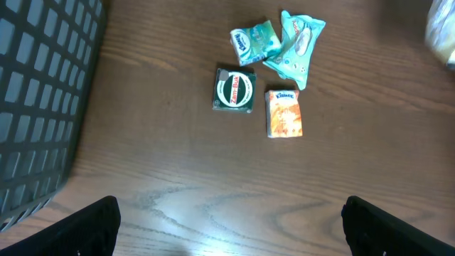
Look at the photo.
is the green box at (x=236, y=82) more than 0.03 m across yes
Is a finger opening of 0.1 m too small for the orange pack at (x=283, y=109)? no
If the green box at (x=236, y=82) were slid to the teal wipes pack at (x=302, y=28), which way would it move in the image, down or up? up
Would moving the teal wipes pack at (x=302, y=28) left or right bring it to the horizontal centre of the image? left
Image question: is the teal wipes pack at (x=302, y=28) up or down from the orange pack at (x=283, y=109)? up
